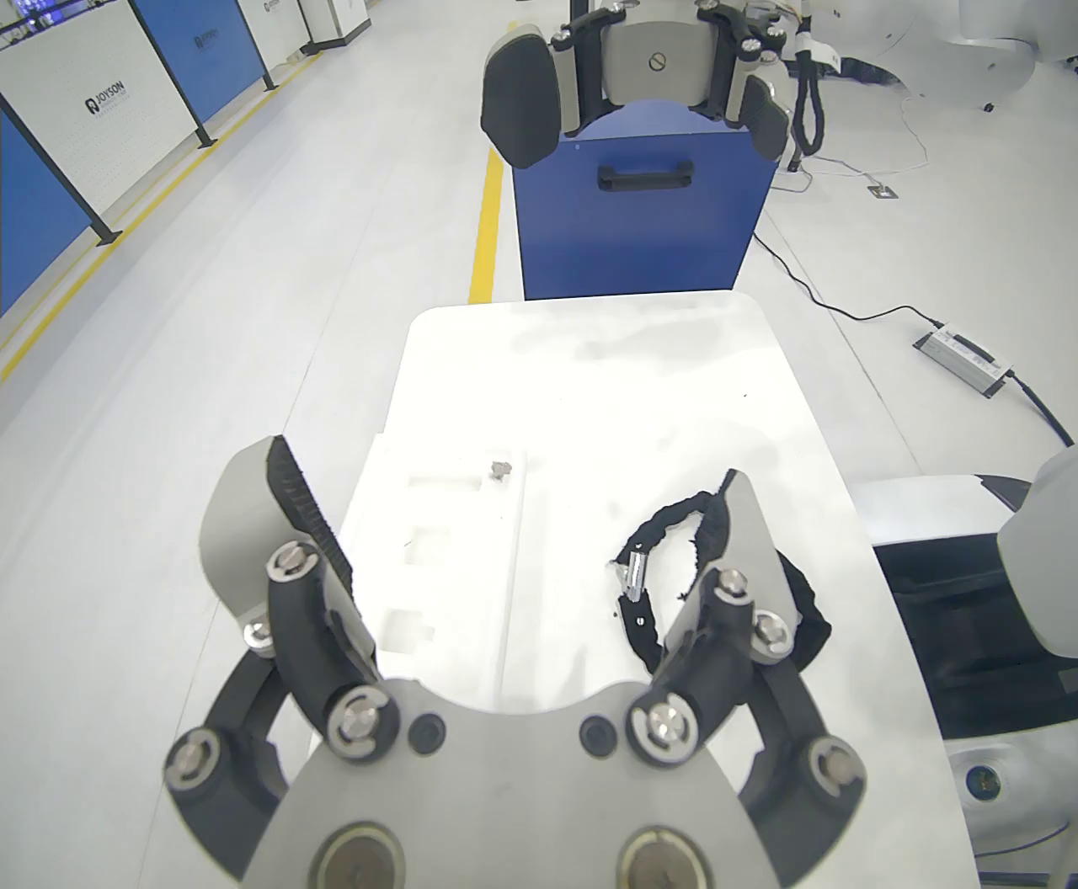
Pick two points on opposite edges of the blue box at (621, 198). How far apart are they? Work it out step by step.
Real size ≈ 40.8 cm
Edges: (516, 204), (767, 190)
Size in pixels = sqrt((767 - 516)^2 + (204 - 190)^2) = 251 px
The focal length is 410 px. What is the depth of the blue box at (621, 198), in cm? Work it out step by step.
Distance from the camera = focal length * real size / size in pixels = 410 * 40.8 / 251 = 66.6 cm
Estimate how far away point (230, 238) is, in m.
2.237
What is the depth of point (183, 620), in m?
1.101
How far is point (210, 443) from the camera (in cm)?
142.7
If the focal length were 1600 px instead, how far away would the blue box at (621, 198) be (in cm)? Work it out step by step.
Distance from the camera = focal length * real size / size in pixels = 1600 * 40.8 / 251 = 260.1 cm
